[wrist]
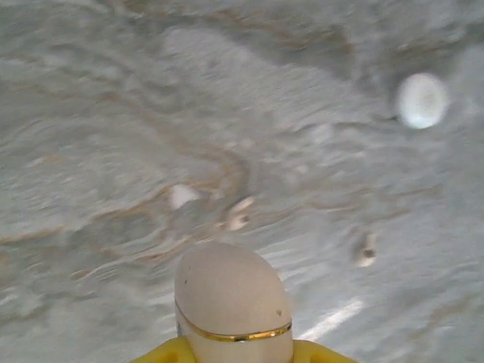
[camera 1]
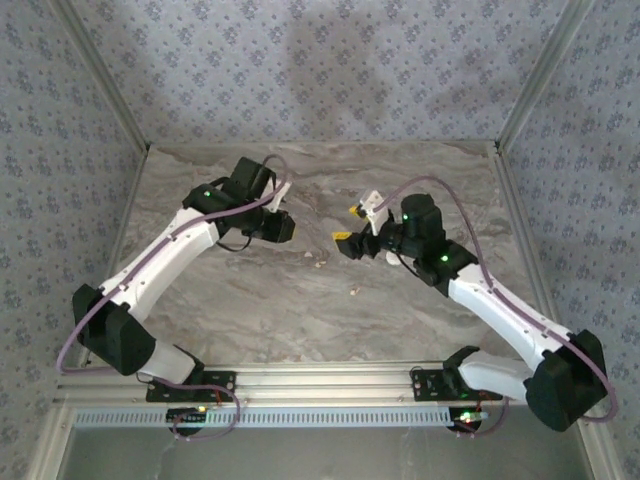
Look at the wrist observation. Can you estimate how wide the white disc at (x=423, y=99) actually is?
Something like 0.050 m.

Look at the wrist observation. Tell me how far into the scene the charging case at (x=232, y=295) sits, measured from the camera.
It's about 0.077 m away.

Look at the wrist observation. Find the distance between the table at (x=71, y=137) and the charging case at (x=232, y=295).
Somewhere around 0.240 m.

